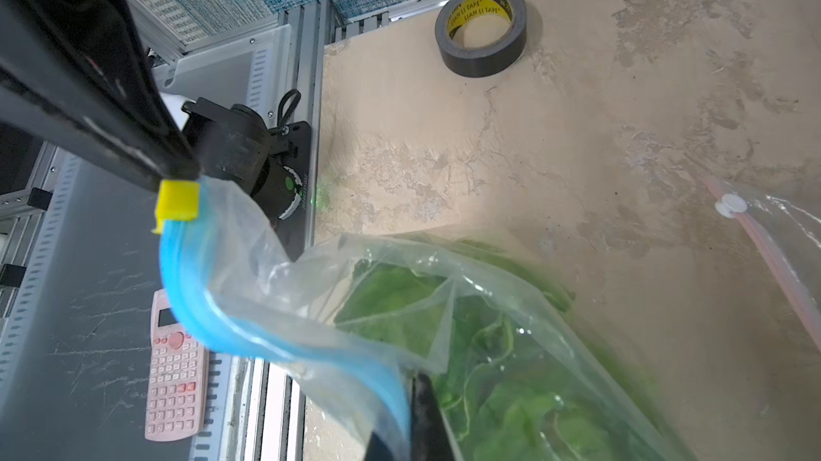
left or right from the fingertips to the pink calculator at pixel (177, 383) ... left
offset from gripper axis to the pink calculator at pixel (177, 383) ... left by 25.7 cm, then down by 25.2 cm
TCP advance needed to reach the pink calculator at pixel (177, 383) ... 20.2 cm
